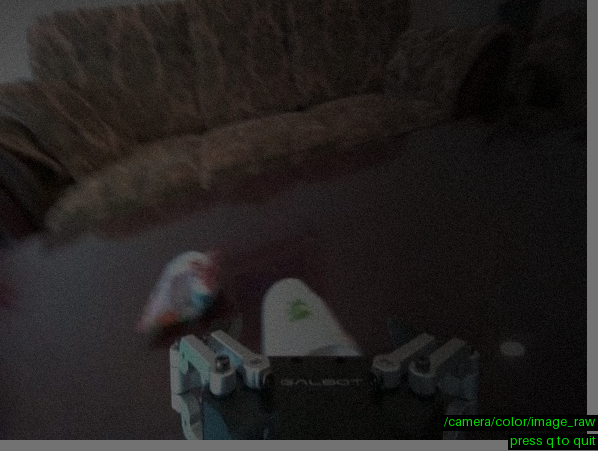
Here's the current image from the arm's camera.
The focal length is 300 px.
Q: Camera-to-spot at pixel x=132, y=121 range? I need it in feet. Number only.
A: 5
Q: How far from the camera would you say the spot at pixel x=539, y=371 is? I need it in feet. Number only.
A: 1
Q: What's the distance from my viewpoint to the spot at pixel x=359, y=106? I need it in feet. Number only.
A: 5
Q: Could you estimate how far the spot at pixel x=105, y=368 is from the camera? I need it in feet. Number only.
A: 1
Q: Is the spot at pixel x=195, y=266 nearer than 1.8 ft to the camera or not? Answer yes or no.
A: yes
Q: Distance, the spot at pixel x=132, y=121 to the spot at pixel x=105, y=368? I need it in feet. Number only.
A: 5
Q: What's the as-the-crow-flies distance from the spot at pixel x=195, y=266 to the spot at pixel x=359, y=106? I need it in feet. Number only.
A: 4
